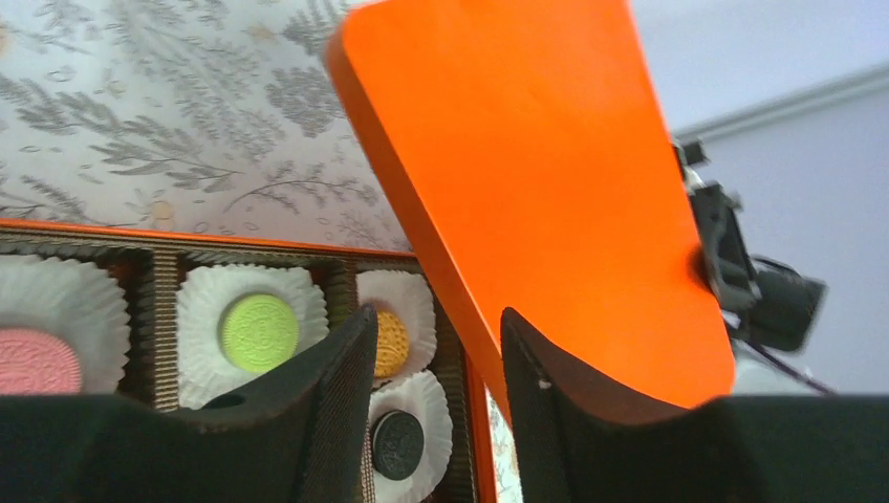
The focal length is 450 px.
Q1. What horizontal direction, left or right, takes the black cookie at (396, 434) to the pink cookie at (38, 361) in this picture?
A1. Left.

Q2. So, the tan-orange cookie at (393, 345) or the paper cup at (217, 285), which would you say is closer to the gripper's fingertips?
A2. The paper cup.

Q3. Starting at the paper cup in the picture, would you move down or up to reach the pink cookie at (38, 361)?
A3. Down.

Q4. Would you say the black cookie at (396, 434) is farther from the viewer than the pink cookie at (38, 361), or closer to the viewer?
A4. Farther.

